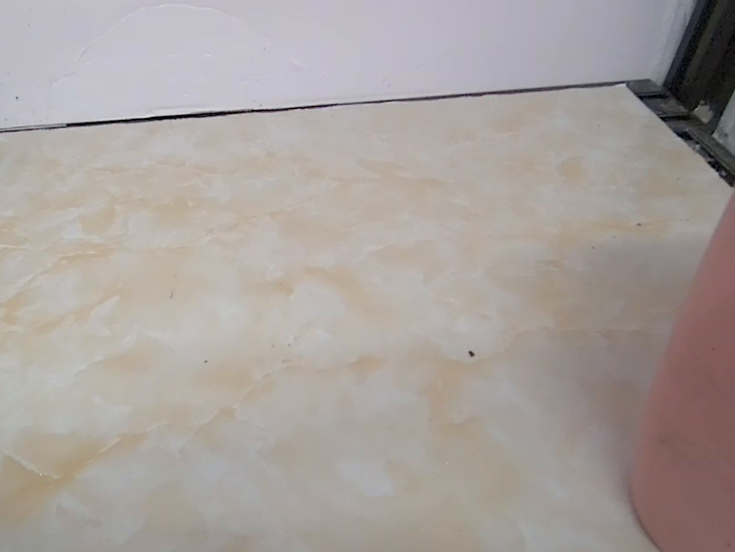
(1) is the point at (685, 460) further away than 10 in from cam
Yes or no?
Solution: no
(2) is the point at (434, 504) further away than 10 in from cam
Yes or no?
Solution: no
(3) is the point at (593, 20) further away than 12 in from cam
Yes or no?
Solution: yes
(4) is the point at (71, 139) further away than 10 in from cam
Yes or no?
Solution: yes
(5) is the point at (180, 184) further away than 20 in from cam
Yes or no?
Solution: no
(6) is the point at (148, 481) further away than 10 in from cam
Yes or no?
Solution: no
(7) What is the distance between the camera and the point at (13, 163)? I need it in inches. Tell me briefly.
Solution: About 14.0 in.
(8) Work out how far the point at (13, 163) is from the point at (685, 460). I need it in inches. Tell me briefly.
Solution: ~14.6 in
